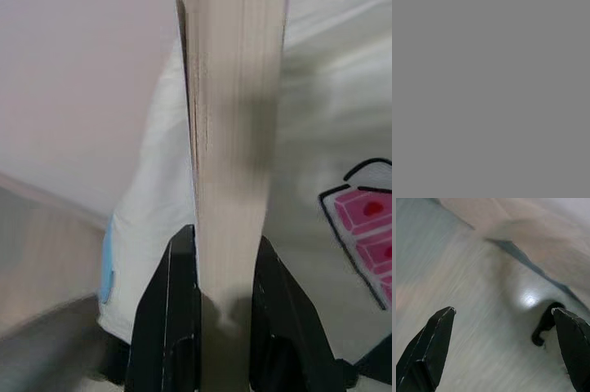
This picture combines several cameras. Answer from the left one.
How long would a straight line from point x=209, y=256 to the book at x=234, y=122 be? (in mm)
approx. 27 mm
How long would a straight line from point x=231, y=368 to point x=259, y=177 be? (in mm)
approx. 44 mm
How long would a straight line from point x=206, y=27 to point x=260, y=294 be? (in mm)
approx. 55 mm
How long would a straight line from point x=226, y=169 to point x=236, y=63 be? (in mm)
approx. 20 mm
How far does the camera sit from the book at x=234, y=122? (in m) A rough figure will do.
approx. 0.06 m
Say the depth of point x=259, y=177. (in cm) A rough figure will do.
approx. 6 cm
